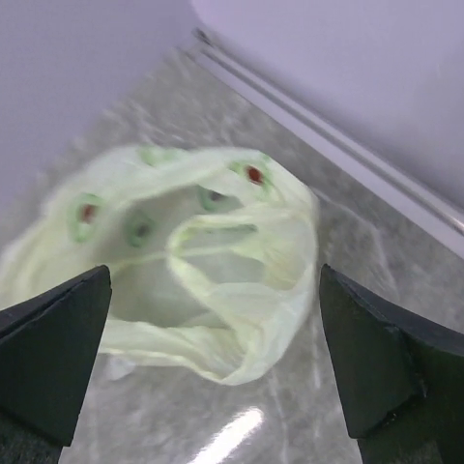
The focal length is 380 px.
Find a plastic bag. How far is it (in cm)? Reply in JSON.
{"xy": [232, 313], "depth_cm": 30.7}
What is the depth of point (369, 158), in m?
0.47
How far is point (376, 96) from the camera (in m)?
0.41
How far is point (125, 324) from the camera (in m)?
0.40
